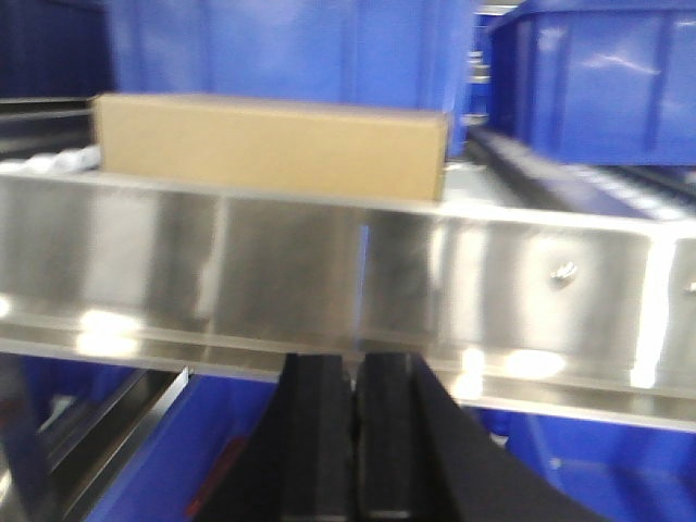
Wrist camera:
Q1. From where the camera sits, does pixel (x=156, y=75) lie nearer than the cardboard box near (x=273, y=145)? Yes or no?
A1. No.

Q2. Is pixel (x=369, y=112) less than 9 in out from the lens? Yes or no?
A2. No.

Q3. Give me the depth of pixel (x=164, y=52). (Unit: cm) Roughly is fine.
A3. 51 cm.

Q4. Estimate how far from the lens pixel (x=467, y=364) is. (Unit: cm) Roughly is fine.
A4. 26 cm.

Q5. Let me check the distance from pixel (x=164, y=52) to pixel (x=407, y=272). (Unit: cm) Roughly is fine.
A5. 38 cm.

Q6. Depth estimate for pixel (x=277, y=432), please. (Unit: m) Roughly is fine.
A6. 0.09 m.

